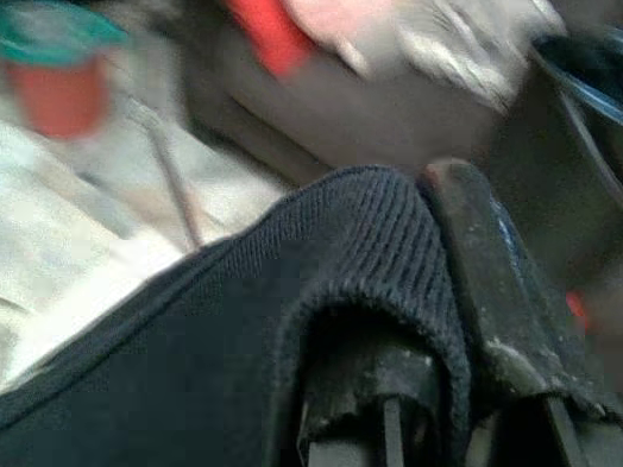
<question>What's the z-distance of point x=436, y=244 from the camera? I need it in inches.</question>
<answer>2.5 in.</answer>
<question>Pick the nearer of point x=390, y=227 and point x=415, y=37.</question>
<answer>Point x=390, y=227.</answer>
<question>Estimate the distance between the camera and point x=365, y=73. I need it in inches.</question>
<answer>38.4 in.</answer>
<question>From this vantage point, how far off is point x=124, y=203? I need it in inches.</question>
<answer>45.6 in.</answer>
